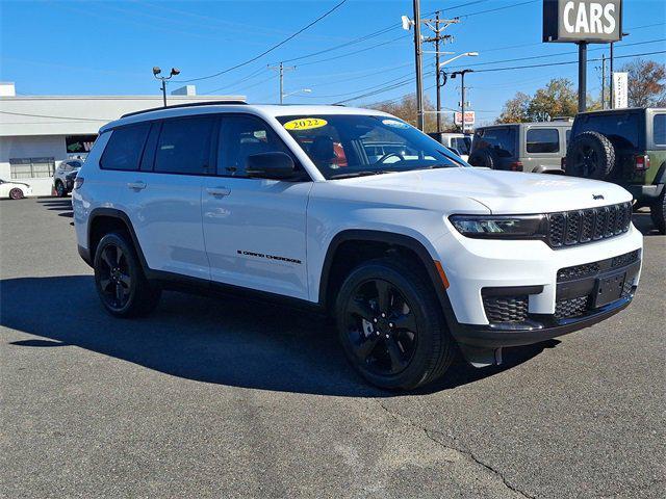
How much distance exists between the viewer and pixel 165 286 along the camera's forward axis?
6086 mm

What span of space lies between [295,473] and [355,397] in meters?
1.03

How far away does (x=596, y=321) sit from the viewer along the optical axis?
4145 millimetres

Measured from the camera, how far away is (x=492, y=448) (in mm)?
3525

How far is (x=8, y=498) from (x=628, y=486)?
2895mm

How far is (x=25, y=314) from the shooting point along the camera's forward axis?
7031mm

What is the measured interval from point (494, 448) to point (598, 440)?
0.56m

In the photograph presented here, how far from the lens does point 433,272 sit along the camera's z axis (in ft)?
12.9

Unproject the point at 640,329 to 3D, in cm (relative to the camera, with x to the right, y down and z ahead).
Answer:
(253, 65, 558)

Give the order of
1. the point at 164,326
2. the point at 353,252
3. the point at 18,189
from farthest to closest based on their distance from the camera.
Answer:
the point at 18,189 → the point at 164,326 → the point at 353,252

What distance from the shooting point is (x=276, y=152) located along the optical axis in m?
4.82

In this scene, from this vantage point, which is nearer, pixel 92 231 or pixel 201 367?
pixel 201 367

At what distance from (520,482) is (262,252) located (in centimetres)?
252

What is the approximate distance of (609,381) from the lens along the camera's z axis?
440 cm

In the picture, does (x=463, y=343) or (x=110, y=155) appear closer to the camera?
(x=463, y=343)

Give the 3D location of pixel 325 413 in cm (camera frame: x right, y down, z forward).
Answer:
(-5, 99, 408)

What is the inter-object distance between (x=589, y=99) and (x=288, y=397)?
258ft

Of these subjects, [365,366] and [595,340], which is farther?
[595,340]

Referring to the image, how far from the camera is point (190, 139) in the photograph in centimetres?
577

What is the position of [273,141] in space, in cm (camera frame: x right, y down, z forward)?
(-45, -81, 507)

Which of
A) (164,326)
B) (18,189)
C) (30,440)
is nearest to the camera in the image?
(30,440)

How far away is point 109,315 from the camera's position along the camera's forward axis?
22.2ft

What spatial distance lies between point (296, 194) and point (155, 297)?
2484 millimetres
